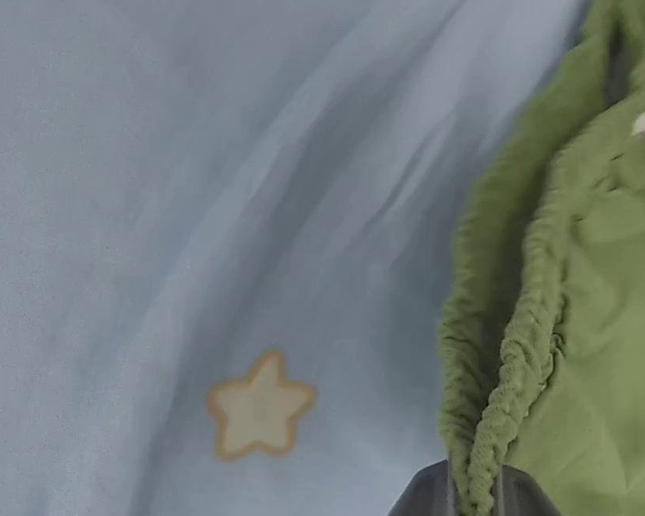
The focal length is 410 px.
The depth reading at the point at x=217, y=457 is 12.2cm.
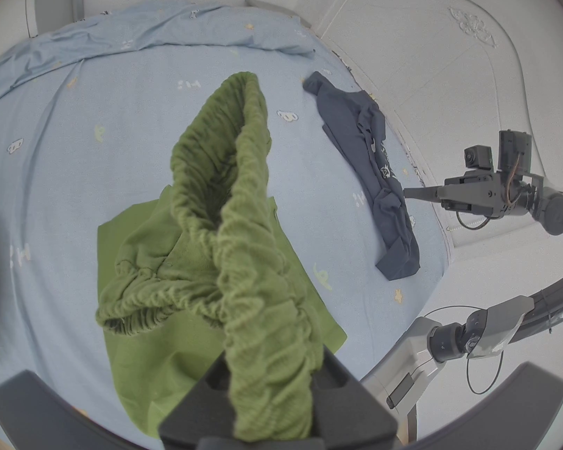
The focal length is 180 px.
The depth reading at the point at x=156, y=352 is 14.6cm.
